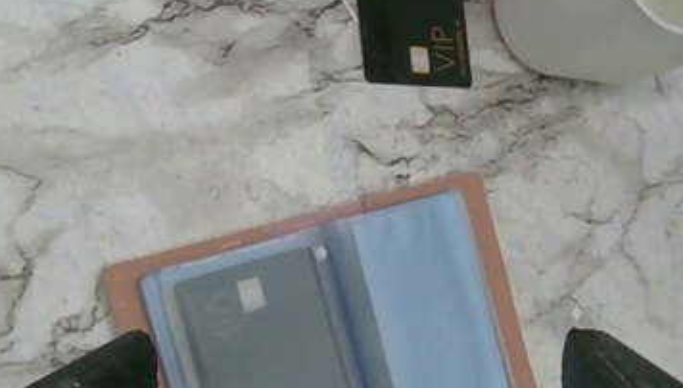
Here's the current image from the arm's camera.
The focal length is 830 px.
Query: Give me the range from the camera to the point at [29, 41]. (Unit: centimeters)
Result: approximately 28.2 cm
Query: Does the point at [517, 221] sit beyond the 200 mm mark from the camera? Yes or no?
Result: yes
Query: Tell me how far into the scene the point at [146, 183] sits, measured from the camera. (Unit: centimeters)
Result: approximately 29.1 cm
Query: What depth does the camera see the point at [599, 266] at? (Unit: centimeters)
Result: approximately 38.1 cm
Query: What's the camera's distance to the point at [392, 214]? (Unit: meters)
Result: approximately 0.320 m
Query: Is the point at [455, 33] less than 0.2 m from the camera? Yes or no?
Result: no
